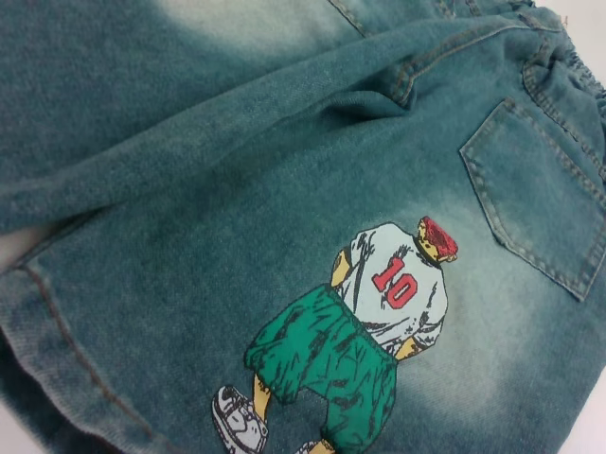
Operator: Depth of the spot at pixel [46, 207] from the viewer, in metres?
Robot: It's about 0.175 metres away.
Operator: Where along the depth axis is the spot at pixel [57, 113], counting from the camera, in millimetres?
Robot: It's roughly 215 millimetres from the lens.
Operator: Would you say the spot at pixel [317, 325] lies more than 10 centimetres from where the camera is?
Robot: yes
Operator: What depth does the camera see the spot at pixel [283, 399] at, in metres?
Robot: Estimated at 0.211 metres.
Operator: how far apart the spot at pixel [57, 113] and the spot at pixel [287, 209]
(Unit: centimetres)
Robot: ~9.8 centimetres
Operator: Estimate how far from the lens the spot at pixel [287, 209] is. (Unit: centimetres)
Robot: Estimated at 25.1 centimetres.
